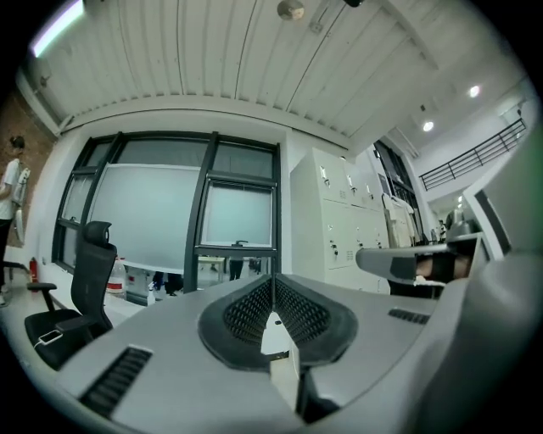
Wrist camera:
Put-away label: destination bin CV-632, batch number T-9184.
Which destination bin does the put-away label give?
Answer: The label gives destination bin CV-632.
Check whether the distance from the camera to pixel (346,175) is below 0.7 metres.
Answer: no
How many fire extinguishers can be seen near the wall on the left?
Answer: There is one fire extinguisher there.
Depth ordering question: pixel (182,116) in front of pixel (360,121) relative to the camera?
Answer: yes
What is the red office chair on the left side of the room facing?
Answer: The office chair on the left is black, not red.
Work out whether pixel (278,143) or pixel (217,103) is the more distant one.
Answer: pixel (278,143)
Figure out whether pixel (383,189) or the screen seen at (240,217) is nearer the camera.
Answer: the screen seen at (240,217)
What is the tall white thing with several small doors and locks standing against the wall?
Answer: A set of lockers
